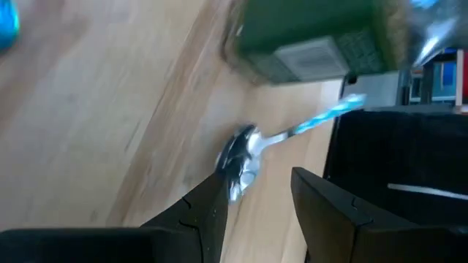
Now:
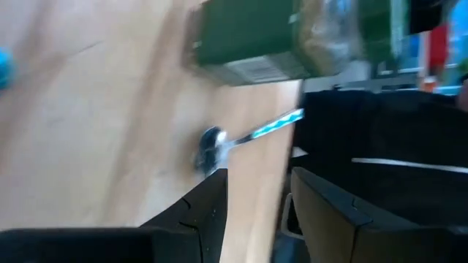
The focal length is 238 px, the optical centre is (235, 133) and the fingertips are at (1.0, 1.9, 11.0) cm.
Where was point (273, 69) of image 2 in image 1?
[331, 60]
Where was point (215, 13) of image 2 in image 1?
out of view
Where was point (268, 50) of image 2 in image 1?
[339, 27]
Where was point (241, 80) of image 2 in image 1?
[287, 76]
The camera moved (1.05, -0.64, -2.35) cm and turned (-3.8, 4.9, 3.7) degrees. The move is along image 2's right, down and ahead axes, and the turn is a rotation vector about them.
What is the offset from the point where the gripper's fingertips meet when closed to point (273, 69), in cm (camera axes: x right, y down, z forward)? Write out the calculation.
Match in image 1: (331, 60)
Lens distortion: small
Without the rotation = (331, 60) rotated by (3.8, -4.9, -3.7) degrees = (305, 39)
Shift in x = 305 − 273 = 32 px
Pixels from centre = 305 − 235 = 70 px
Depth = (focal length × move right − pixels from centre × move ahead) ÷ shift = (238 × 1.05 − 70 × (-2.35)) ÷ 32 = (249.9 − (-164.5)) ÷ 32 = 414.4 ÷ 32 = 12.9 cm
Right of the camera = (x − centre x) × depth ÷ focal length = (273 − 235) × 12.9 ÷ 238 = 2.1 cm
Down from the camera = (y − centre y) × depth ÷ focal length = (69 − 133) × 12.9 ÷ 238 = -3.5 cm
Offset = (right, down, depth) − fingertips = (2.1, -3.5, 12.9) − (1.0, 1.9, 11.0) = (1.1, -5.4, 1.9) cm
Is that point where the fingertips would close? no
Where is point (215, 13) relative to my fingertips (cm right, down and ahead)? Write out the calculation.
Match in image 1: out of view, so can't triangulate
Estimated depth ≈ 13.0 cm
Right of the camera = (x − centre x) × depth ÷ focal length = (215 − 235) × 13.0 ÷ 238 = -1.1 cm
Down from the camera = (y − centre y) × depth ÷ focal length = (13 − 133) × 13.0 ÷ 238 = -6.6 cm
Offset = (right, down, depth) − fingertips = (-1.1, -6.6, 13.0) − (1.0, 1.9, 11.0) = (-2.1, -8.5, 2.0) cm
Is that point where the fingertips would close? no
